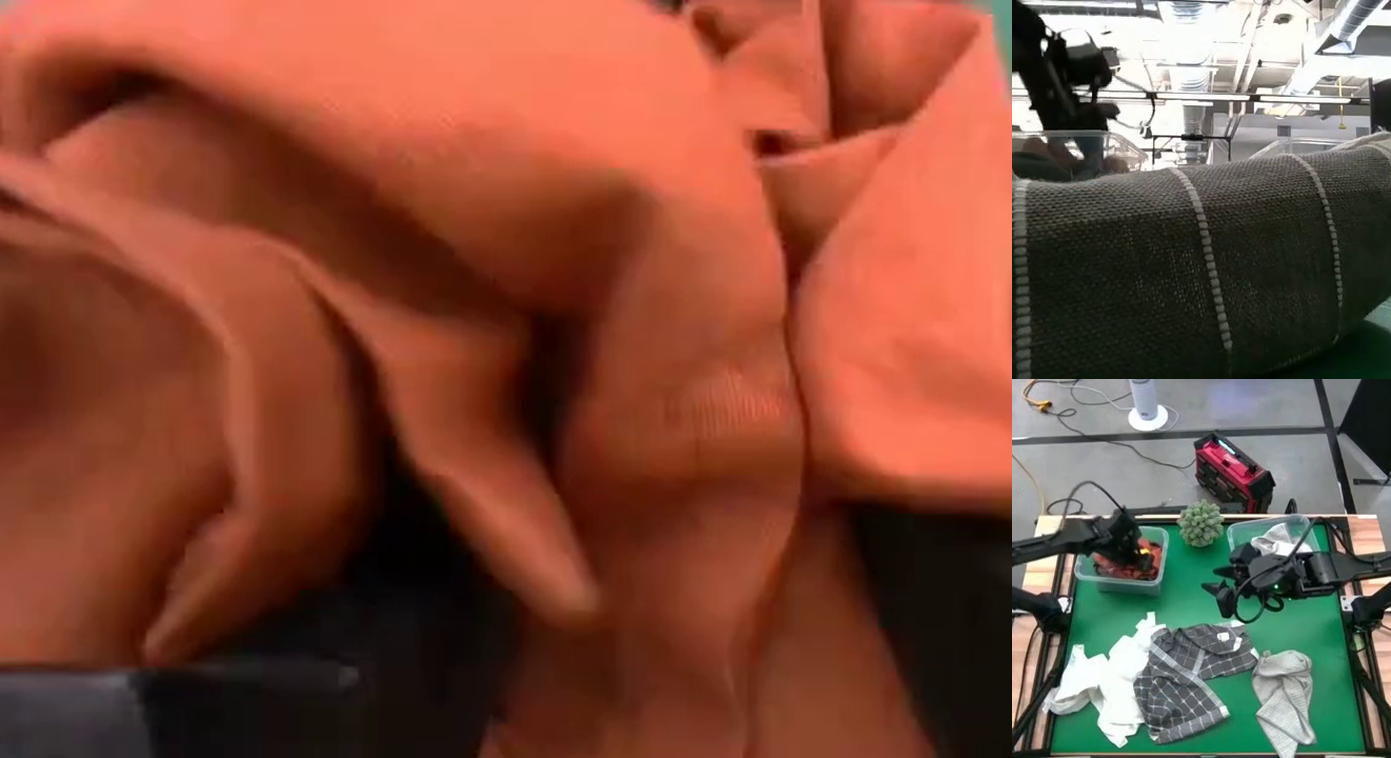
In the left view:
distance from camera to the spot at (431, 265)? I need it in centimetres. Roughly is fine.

8

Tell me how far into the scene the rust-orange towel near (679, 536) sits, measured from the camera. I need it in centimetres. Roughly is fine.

8

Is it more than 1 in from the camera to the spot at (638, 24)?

Yes

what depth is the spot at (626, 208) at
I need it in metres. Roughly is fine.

0.07

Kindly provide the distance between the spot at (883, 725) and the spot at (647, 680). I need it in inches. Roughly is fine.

1

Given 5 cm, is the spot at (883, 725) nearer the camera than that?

No

